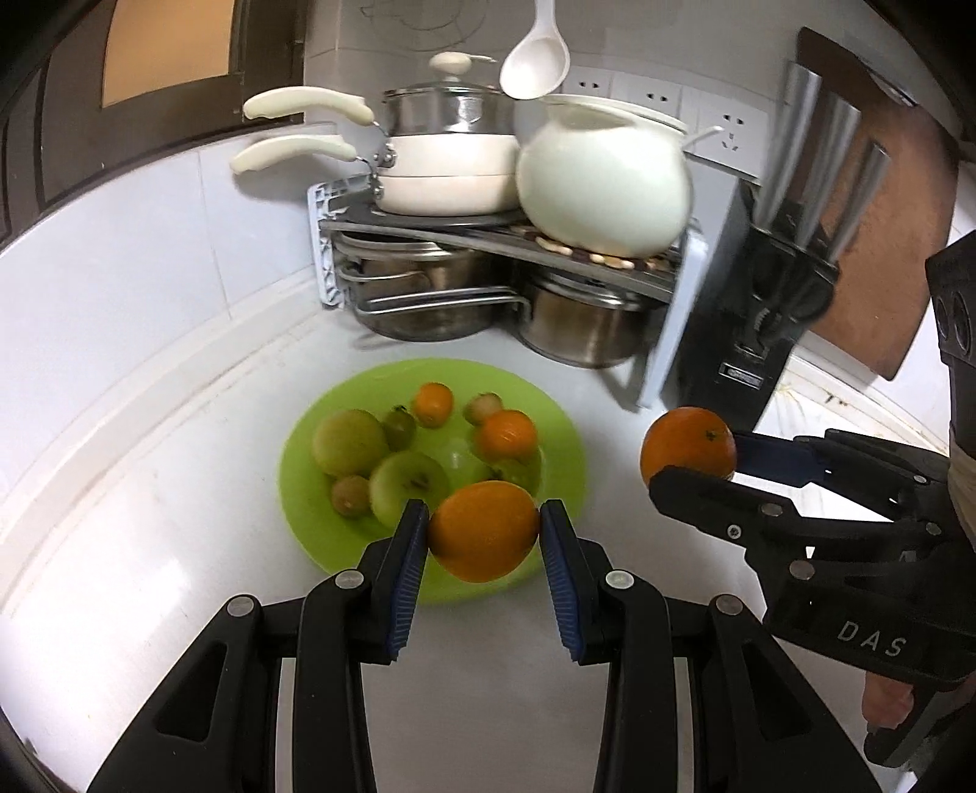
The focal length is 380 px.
[request] To place the metal rack at pixel (488, 244) at the black knife block at pixel (763, 305), which direction across the image would it travel, left or right?
a. left
b. right
[reply] b.
[request] If the robot picked up the smooth orange fruit at pixel (484, 529), which horizontal direction would it need to carry it to reach the black knife block at pixel (763, 305)?
a. right
b. left
[reply] a.
[request] To get the smooth orange fruit at pixel (484, 529) over to the metal rack at pixel (488, 244), would it have to move closer to the camera or farther from the camera?
a. closer
b. farther
[reply] b.
[request] The green plate at pixel (549, 415) stays put while the smooth orange fruit at pixel (484, 529) is moved to it. Is that move closer to the camera or farther from the camera?
a. farther
b. closer
[reply] a.
[request] Pretend the robot grabs the large white pot at pixel (604, 183) and brings it to the black knife block at pixel (763, 305). Does the gripper carry it left or right in the frame?
a. left
b. right
[reply] b.
[request] Would the gripper, opening to 8 centimeters, be too small for the smooth orange fruit at pixel (484, 529)?
a. No
b. Yes
[reply] a.
[request] When the black knife block at pixel (763, 305) is moved over to the smooth orange fruit at pixel (484, 529), does it end up farther from the camera or closer to it?
a. closer
b. farther
[reply] a.
[request] In image coordinates, must the metal rack at pixel (488, 244) move up or down to reach the green plate at pixel (549, 415)?
a. down
b. up
[reply] a.
